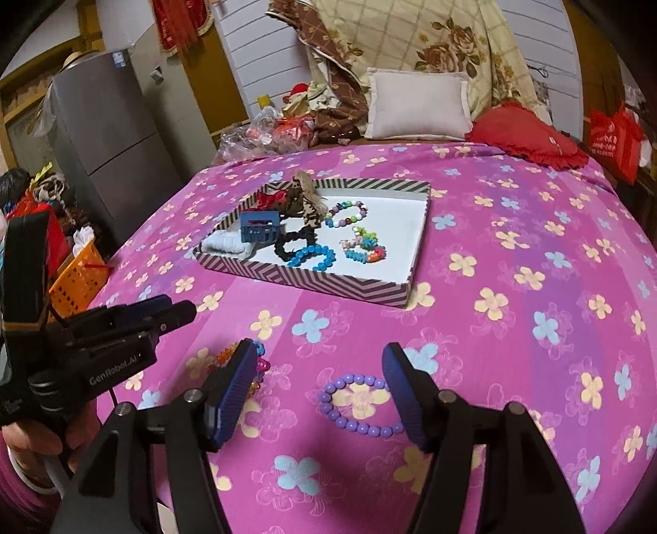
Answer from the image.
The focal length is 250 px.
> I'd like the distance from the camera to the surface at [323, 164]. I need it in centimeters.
61.0 centimeters
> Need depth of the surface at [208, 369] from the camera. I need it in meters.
0.248 meters
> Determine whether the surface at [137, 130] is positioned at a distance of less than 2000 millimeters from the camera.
Yes
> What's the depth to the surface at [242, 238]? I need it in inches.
14.3 inches
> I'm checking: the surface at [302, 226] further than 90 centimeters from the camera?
No
